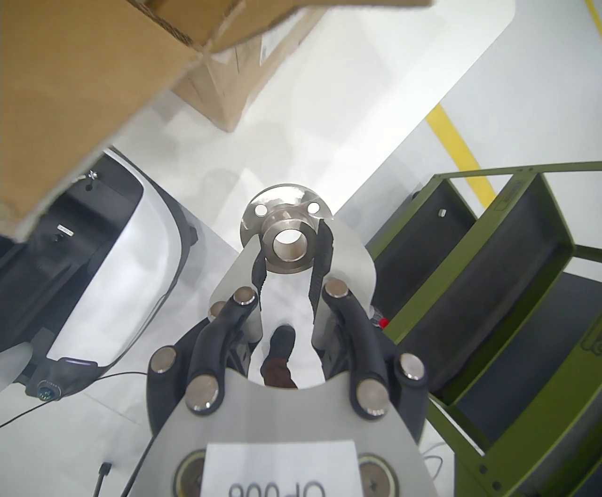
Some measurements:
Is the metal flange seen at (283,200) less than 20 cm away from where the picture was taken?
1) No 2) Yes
2
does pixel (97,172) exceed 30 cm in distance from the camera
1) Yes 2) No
1
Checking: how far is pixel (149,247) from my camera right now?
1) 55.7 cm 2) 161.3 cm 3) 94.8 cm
1
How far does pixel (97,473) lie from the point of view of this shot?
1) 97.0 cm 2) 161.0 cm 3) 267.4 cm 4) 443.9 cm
1
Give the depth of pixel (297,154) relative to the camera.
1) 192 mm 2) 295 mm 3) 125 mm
2
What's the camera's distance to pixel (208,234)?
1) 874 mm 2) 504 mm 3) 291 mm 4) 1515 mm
1
